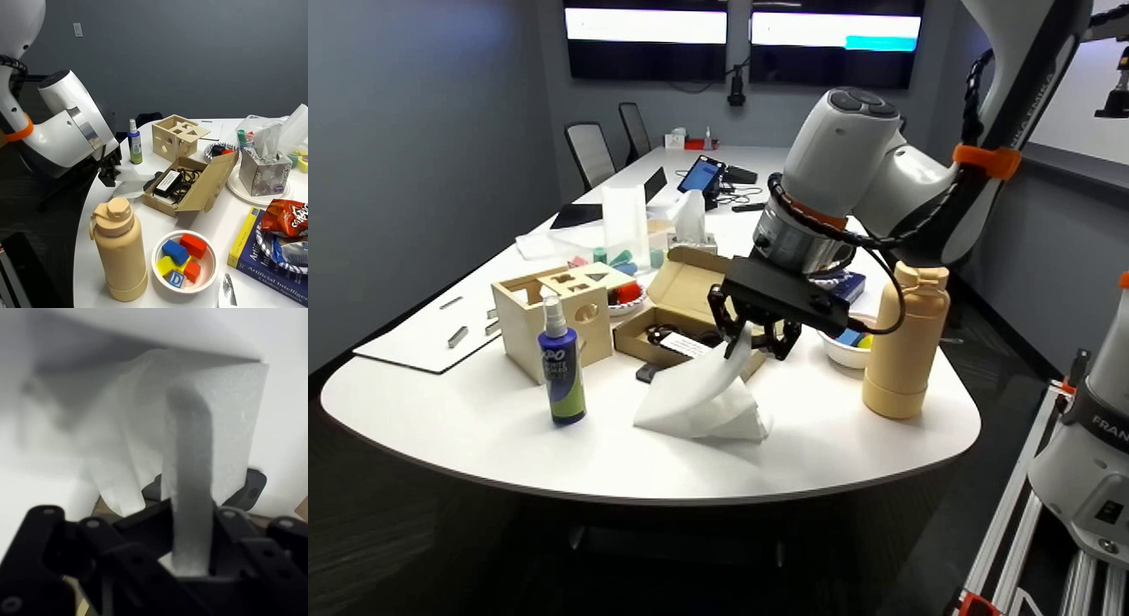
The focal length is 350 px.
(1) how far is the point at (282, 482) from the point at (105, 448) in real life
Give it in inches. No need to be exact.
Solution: about 9 inches
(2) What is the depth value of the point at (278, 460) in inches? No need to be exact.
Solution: about 15 inches
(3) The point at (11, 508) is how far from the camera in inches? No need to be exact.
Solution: about 10 inches
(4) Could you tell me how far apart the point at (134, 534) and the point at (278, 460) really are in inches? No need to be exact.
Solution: about 11 inches
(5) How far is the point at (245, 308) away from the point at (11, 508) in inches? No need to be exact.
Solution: about 9 inches
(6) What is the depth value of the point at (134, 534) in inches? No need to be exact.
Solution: about 5 inches
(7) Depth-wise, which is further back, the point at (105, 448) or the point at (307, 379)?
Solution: the point at (307, 379)
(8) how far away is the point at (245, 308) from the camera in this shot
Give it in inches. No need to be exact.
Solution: about 11 inches
